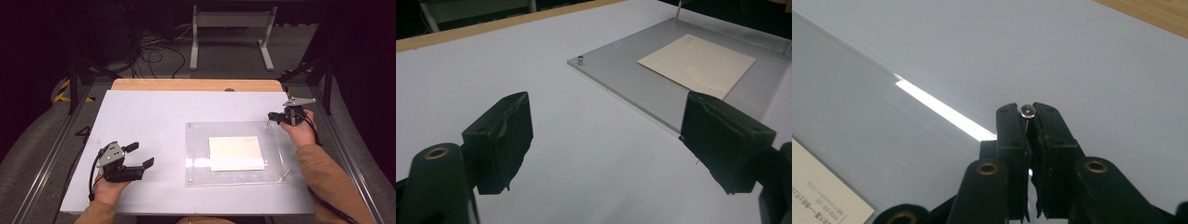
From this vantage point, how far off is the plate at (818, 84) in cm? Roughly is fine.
roughly 19 centimeters

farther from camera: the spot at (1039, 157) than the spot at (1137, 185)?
no

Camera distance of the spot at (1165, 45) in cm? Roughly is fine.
roughly 20 centimeters

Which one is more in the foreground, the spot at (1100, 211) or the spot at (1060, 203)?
the spot at (1100, 211)

